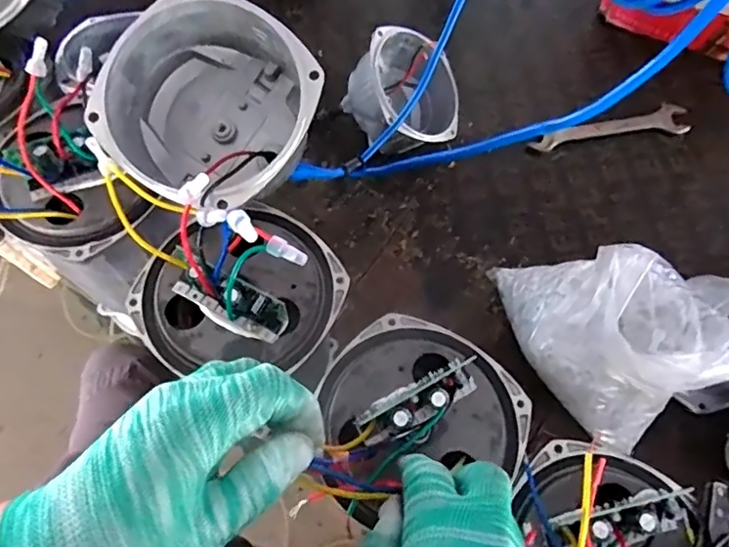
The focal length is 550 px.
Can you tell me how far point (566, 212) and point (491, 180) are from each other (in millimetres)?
98

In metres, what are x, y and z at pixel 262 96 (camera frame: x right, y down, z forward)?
(-0.077, -0.134, 0.417)

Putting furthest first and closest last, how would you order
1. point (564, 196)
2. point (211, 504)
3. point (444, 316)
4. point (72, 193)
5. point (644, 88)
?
point (644, 88), point (564, 196), point (444, 316), point (72, 193), point (211, 504)

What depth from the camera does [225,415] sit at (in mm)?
247

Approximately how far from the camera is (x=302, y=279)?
386mm

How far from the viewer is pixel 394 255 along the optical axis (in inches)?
25.65

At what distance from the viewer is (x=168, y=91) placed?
413 millimetres

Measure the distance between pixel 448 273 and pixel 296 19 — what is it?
1.472 feet

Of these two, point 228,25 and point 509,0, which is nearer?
point 228,25

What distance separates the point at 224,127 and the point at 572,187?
451mm

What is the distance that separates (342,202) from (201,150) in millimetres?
279

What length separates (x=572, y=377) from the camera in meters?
0.533

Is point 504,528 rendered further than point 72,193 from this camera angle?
No

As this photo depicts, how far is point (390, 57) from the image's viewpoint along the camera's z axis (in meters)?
0.704

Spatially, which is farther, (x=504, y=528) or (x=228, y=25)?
(x=228, y=25)

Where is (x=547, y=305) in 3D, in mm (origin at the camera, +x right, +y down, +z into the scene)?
(183, 32, 549)

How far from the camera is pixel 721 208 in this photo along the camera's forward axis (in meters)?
0.695

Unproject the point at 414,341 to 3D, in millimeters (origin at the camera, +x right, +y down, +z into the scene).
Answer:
(34, 46, 371)

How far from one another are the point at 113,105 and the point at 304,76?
0.128m

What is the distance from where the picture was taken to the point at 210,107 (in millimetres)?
417

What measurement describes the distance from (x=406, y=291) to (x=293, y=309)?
27.1 cm

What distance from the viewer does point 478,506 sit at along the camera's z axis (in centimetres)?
26.7

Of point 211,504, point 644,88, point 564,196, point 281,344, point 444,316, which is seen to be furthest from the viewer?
point 644,88
